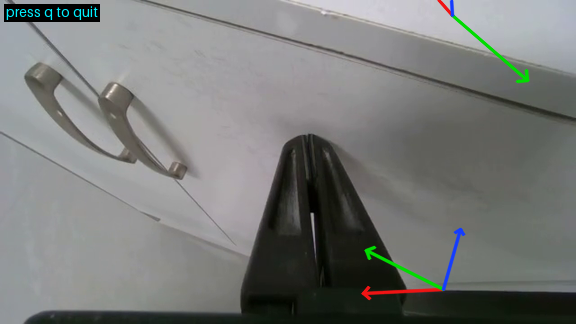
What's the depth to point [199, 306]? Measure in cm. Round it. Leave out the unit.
70
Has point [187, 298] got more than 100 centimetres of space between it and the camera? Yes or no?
no
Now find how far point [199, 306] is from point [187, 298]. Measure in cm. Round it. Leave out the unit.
4
